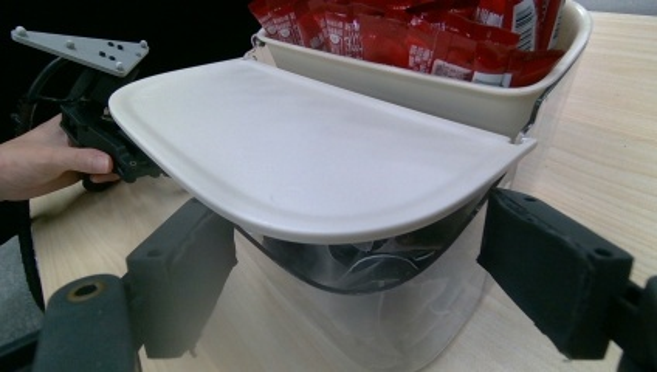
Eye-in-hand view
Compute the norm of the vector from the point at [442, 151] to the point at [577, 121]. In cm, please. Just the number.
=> 25.3
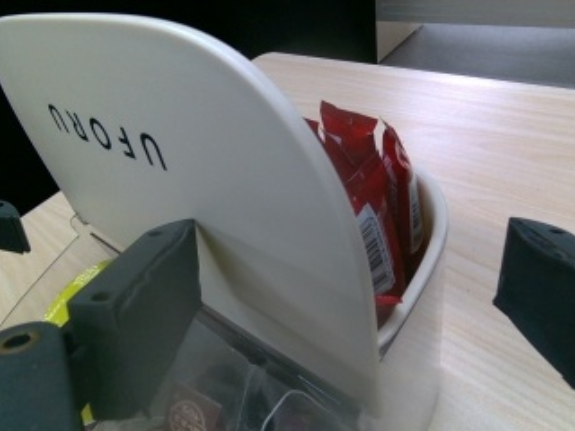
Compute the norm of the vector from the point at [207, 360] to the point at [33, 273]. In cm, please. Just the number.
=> 32.0
